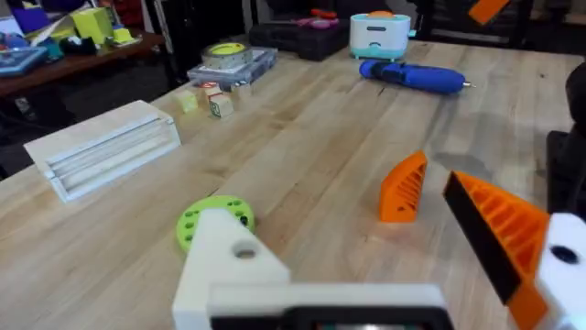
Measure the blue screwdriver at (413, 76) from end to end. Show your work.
Actual size ≈ 20.8 cm
Endpoints: (359, 69), (467, 84)
Size in pixels = √((467 − 359)² + (84 − 69)²) = 109 px
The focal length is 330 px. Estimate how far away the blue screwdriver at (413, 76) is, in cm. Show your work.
Distance from the camera = focal length × actual size / size in pixels = 330 × 20.8 / 109 = 63.0 cm
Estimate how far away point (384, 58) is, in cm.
78.0
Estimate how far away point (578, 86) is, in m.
0.349
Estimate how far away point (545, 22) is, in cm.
157.5
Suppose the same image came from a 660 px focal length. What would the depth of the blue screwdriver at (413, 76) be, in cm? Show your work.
Distance from the camera = focal length × actual size / size in pixels = 660 × 20.8 / 109 = 125.9 cm
